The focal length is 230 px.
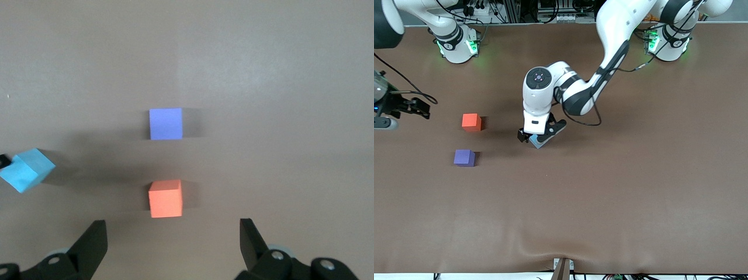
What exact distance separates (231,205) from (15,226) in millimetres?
522

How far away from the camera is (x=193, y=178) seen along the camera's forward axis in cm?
51.7

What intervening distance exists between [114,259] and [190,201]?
0.812ft

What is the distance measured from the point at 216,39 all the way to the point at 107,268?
0.599 metres

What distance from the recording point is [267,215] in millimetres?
535

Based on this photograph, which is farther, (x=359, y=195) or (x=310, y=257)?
(x=310, y=257)

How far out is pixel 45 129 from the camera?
1.623ft

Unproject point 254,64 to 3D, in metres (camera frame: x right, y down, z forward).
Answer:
(0.137, -0.158, 0.465)

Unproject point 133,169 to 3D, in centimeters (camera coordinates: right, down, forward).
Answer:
(-12.6, 6.6, 51.4)

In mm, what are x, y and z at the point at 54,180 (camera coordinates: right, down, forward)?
(-309, 92, 519)

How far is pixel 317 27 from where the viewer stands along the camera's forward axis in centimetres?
44.9

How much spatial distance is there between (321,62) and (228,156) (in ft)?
0.899

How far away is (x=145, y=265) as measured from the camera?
56.5 centimetres

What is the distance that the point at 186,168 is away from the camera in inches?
20.18

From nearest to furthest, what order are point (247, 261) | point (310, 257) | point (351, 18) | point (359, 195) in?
point (247, 261)
point (351, 18)
point (359, 195)
point (310, 257)

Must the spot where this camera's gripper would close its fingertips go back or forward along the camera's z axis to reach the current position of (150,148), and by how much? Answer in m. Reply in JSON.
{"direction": "forward", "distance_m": 0.339}

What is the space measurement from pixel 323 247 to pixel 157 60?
588 millimetres

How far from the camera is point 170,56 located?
462 mm

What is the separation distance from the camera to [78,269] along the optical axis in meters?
0.113

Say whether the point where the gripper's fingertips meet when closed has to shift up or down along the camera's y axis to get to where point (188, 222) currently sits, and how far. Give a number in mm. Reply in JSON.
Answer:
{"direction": "down", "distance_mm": 136}

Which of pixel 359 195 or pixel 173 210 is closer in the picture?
pixel 173 210

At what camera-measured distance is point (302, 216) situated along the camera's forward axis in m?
0.534

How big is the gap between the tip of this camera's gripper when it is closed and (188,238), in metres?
0.425

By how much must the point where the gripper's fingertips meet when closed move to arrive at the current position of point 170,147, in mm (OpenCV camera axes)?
(-29, -47, 338)

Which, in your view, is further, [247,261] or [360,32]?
[360,32]

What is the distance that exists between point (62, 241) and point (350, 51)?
77.8cm

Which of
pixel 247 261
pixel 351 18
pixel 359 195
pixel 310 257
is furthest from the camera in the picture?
pixel 310 257
